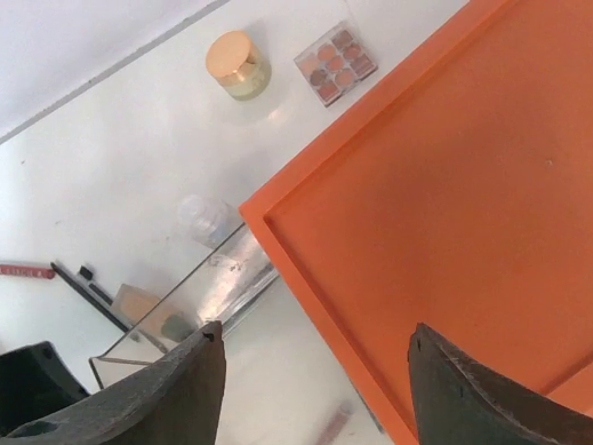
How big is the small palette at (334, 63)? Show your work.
True size ~ 6.4 cm
Edge pixels: (309, 83), (360, 44)
Apparent size = sqrt((360 - 309)**2 + (83 - 44)**2) = 64 px
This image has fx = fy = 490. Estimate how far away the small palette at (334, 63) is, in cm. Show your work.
Depth = focal length * true size / apparent size = 490 * 6.4 / 64 = 49.0 cm
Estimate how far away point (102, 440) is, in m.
0.066
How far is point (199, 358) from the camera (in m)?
0.116
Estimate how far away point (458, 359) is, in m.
0.111
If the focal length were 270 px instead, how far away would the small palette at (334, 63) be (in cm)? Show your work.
Depth = focal length * true size / apparent size = 270 * 6.4 / 64 = 27.0 cm
